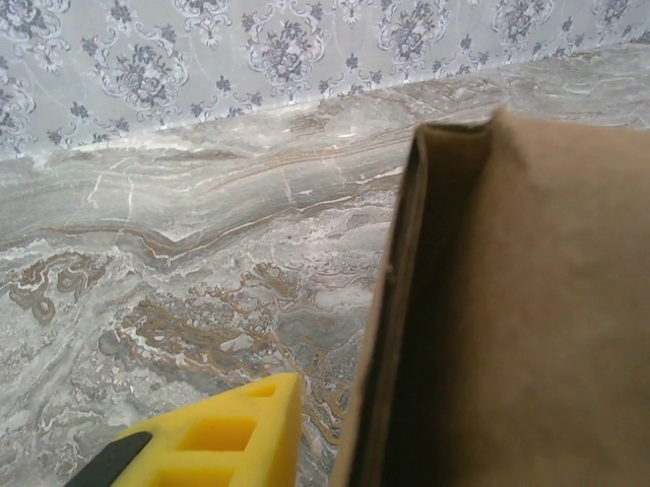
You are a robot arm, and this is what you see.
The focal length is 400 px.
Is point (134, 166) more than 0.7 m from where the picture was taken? No
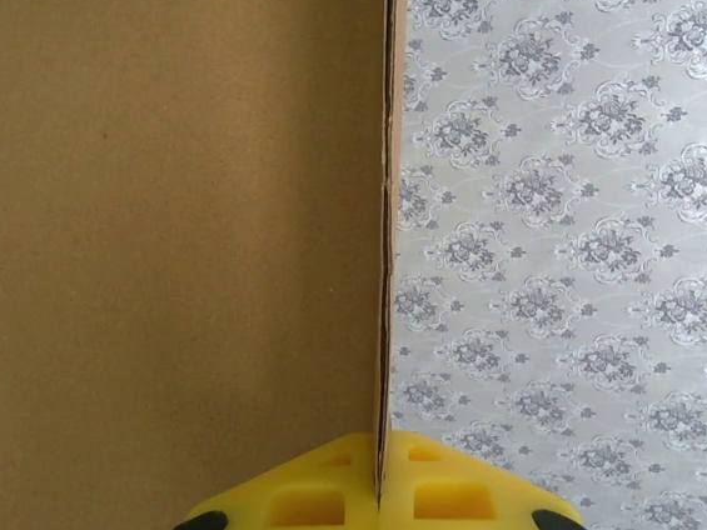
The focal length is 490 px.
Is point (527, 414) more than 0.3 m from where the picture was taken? Yes
